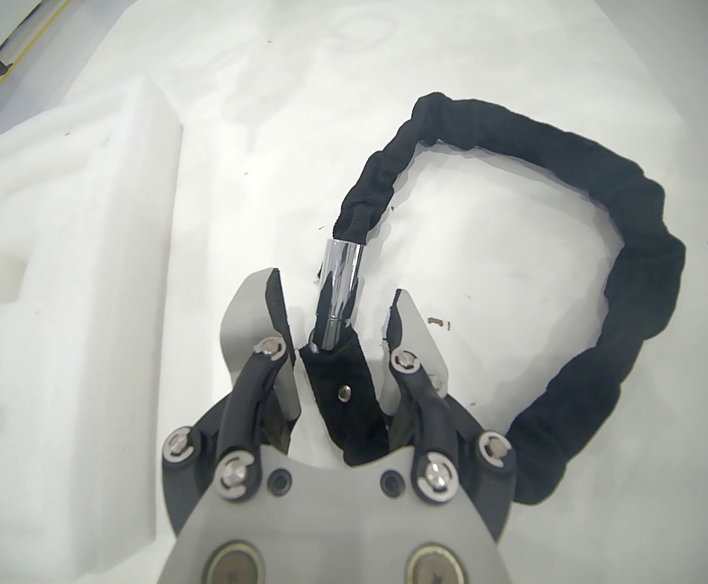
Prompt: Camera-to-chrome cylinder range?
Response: About 11 centimeters

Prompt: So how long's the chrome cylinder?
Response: About 5 centimeters

